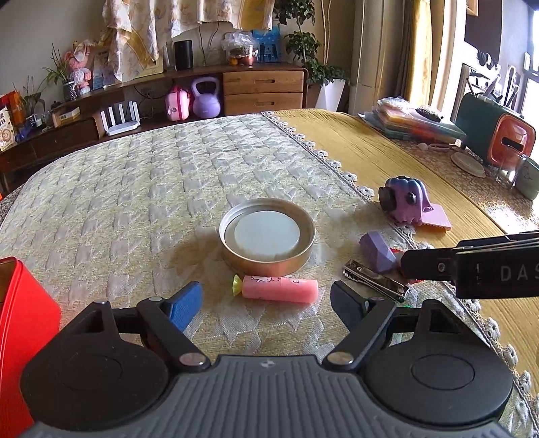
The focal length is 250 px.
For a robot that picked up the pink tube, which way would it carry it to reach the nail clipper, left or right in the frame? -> right
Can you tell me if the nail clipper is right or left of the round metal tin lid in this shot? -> right
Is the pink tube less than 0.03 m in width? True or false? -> true
